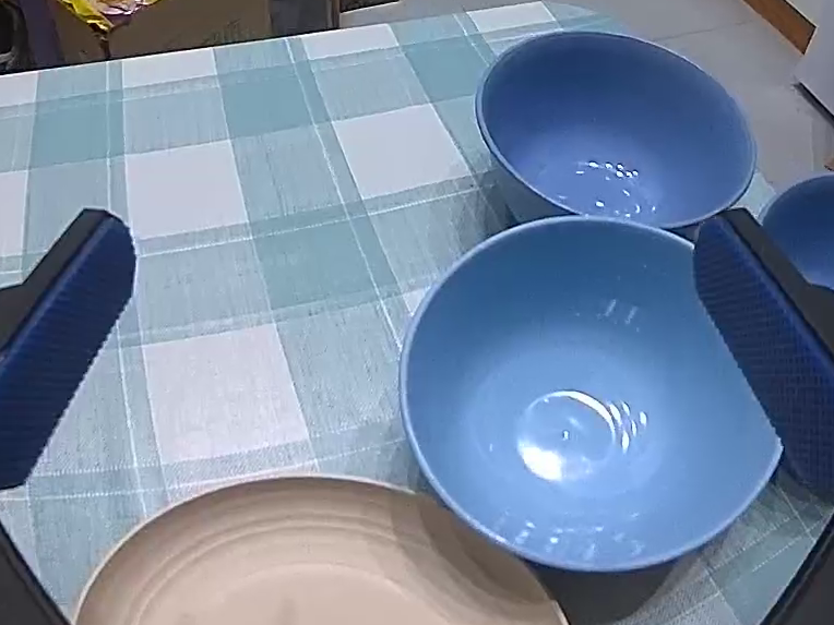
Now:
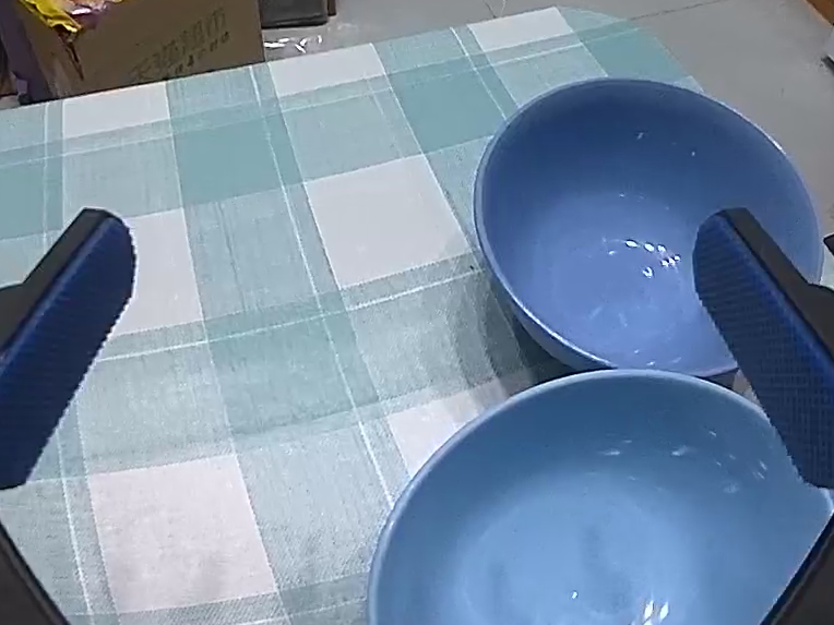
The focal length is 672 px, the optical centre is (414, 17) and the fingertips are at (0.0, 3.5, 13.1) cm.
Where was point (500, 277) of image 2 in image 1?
[504, 165]
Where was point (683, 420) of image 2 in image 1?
[654, 274]
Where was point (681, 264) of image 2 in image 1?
[653, 186]
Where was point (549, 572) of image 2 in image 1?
[544, 416]
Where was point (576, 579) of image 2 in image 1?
[569, 420]
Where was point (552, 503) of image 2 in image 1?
[545, 353]
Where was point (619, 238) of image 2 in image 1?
[602, 162]
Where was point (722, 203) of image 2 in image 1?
[697, 162]
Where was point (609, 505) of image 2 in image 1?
[594, 359]
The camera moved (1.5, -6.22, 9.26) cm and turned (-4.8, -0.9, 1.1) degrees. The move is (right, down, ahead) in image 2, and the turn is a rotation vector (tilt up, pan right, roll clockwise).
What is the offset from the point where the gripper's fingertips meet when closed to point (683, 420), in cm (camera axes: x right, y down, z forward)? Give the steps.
In image 1: (654, 274)
Lens distortion: too large to triangulate
Estimated depth: about 20.9 cm
Right of the camera: about 10.4 cm
Down from the camera: about 15.5 cm
Offset = (right, down, depth) - fingertips = (10.4, 15.5, 20.9) - (0.0, 3.5, 13.1) = (10.4, 12.0, 7.8) cm
Would the fingertips close on that exact spot? no
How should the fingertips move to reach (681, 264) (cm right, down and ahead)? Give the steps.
In image 1: (653, 186)
Lens distortion: too large to triangulate
Estimated depth: about 32.9 cm
Right of the camera: about 14.6 cm
Down from the camera: about 13.5 cm
Offset = (right, down, depth) - fingertips = (14.6, 13.5, 32.9) - (0.0, 3.5, 13.1) = (14.6, 10.0, 19.8) cm
Would the fingertips close on that exact spot? no
